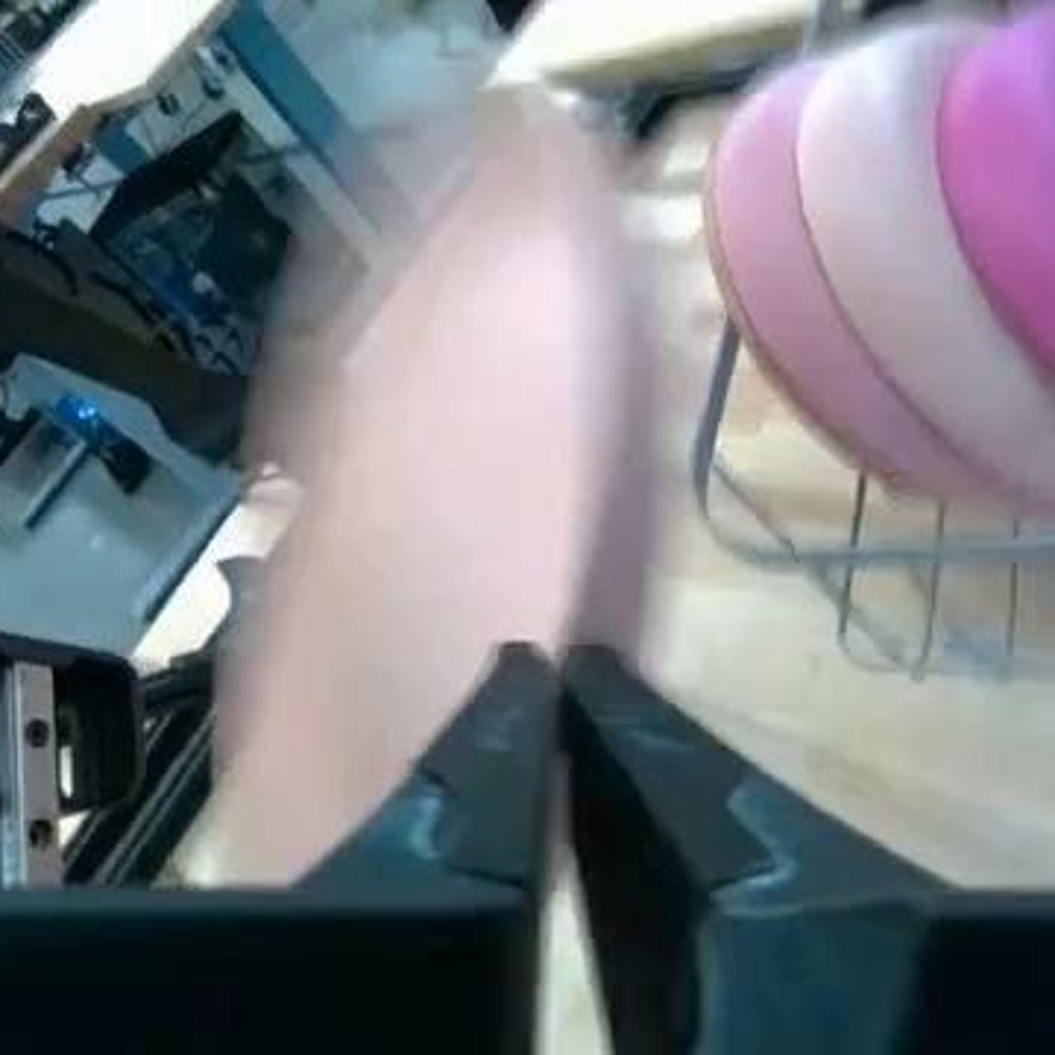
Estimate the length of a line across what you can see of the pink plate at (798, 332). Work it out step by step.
Real size: about 14.6 cm
Edges: (738, 106), (901, 489)
Size in the image = sqrt((901 - 738)^2 + (489 - 106)^2) = 416 px
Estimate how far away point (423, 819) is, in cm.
6.4
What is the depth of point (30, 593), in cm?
255.6
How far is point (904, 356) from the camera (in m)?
0.28
